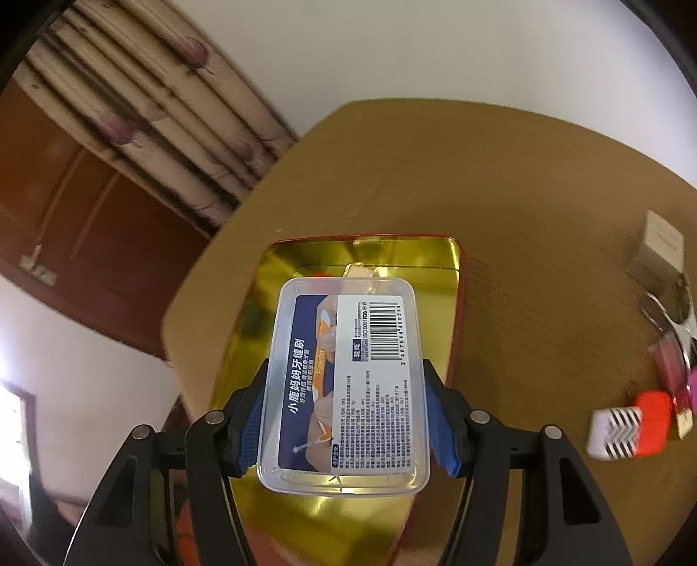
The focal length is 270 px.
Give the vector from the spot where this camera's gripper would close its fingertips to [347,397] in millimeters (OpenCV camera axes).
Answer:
(-1, 2, -35)

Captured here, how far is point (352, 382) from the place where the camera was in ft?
0.320

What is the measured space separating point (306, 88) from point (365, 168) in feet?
1.255

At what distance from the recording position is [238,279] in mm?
351

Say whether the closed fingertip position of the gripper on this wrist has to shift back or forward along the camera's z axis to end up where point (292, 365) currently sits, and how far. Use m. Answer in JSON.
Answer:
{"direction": "back", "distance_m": 0.029}

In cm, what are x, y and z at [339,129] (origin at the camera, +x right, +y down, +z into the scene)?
(-1.4, -29.5, 41.7)

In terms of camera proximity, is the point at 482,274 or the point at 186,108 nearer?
the point at 482,274

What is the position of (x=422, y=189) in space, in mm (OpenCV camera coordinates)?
(83, -114, 269)

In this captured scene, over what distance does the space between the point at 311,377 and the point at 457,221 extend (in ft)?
0.677

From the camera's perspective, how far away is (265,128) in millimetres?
694

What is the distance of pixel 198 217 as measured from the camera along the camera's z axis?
2.452ft

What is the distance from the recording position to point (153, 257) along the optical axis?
783mm

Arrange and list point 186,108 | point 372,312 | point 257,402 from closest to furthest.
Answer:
point 257,402
point 372,312
point 186,108

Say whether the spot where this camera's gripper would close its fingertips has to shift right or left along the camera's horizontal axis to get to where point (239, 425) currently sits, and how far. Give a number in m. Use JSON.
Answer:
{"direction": "left", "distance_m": 0.035}

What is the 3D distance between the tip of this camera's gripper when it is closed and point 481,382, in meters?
0.107

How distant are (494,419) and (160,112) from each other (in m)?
0.888

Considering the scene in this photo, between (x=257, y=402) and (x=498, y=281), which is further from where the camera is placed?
(x=498, y=281)

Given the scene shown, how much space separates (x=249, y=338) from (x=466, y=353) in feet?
0.625

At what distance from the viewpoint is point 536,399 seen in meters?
0.143

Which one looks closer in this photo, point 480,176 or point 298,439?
point 298,439

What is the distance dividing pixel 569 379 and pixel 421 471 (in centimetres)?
14.5

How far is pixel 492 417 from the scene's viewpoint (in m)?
0.072

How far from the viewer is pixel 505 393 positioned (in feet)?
0.515

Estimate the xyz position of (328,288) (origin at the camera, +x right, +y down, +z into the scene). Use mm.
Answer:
(-8, -2, 117)

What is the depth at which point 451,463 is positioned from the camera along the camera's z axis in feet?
0.209

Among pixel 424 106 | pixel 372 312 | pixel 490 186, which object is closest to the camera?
pixel 372 312
